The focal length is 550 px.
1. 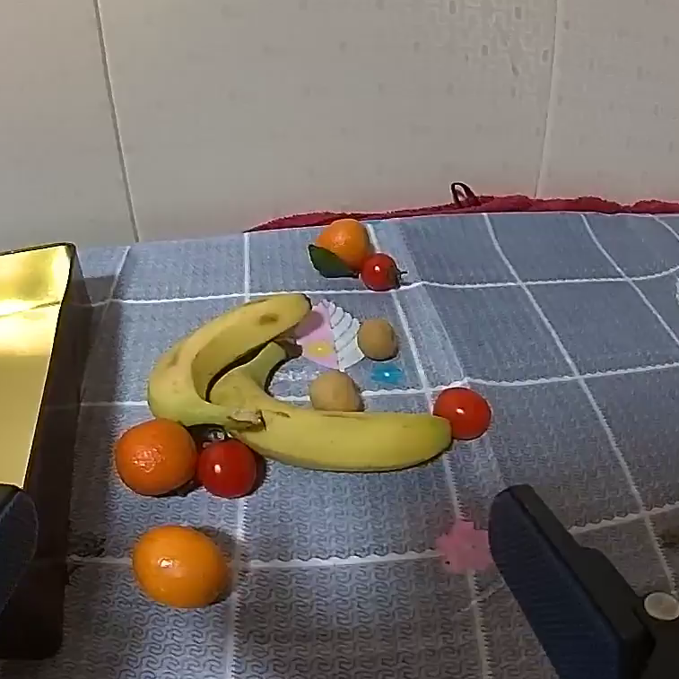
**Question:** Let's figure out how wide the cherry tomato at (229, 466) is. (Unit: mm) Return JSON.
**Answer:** {"result_mm": 31}

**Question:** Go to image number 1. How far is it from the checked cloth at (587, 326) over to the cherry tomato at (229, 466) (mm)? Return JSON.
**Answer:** {"result_mm": 275}

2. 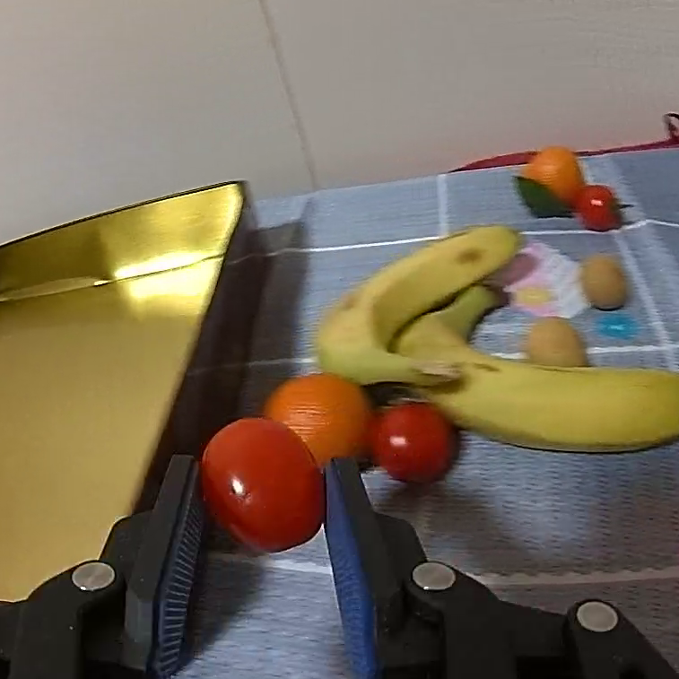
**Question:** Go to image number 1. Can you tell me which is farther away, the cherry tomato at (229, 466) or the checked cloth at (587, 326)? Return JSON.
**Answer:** {"result": "checked cloth"}

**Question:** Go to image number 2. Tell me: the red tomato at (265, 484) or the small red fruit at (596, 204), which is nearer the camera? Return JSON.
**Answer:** {"result": "red tomato"}

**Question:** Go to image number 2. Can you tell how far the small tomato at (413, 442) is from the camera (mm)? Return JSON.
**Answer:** {"result_mm": 182}

